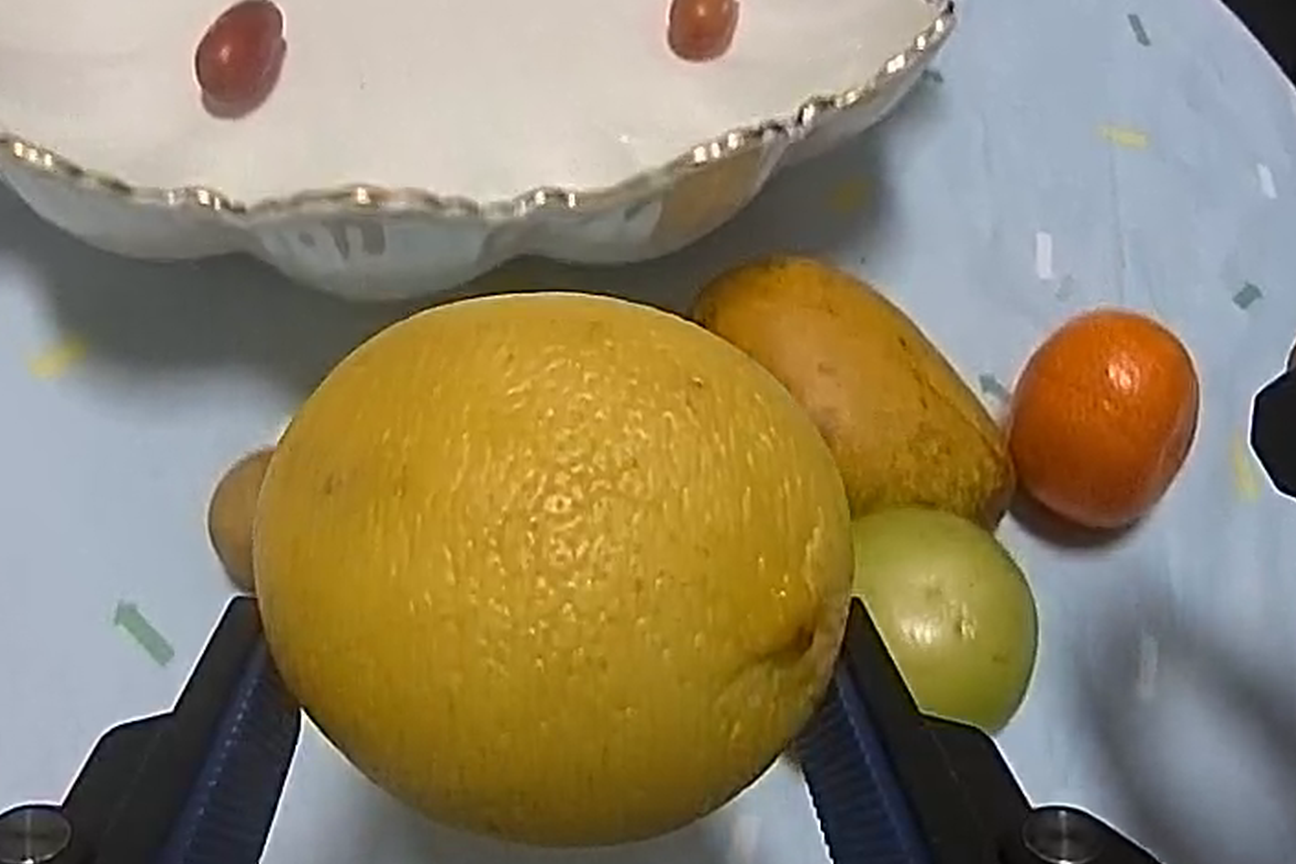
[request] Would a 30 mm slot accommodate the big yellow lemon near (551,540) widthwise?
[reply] no
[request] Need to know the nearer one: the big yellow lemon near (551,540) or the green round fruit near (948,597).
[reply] the big yellow lemon
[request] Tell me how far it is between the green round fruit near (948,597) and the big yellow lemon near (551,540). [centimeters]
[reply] roughly 10.9 cm
